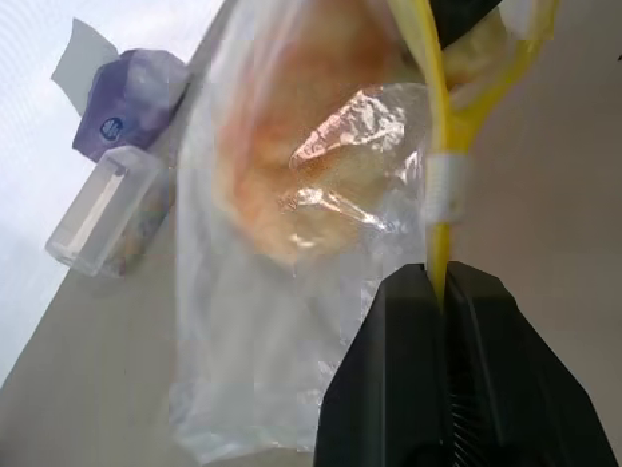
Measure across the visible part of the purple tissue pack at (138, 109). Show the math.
Real size ≈ 9.5 cm
Edges: (90, 93), (170, 120)
Apparent size = √((170 - 90)² + (120 - 93)²) = 84 px
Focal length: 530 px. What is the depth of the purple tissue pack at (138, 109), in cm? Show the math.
Distance from the camera = focal length × real size / apparent size = 530 × 9.5 / 84 = 59.9 cm
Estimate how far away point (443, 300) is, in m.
0.085
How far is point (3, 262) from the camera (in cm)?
72.6
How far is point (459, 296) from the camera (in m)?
0.079
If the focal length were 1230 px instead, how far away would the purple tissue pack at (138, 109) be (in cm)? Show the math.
Distance from the camera = focal length × real size / apparent size = 1230 × 9.5 / 84 = 139.1 cm
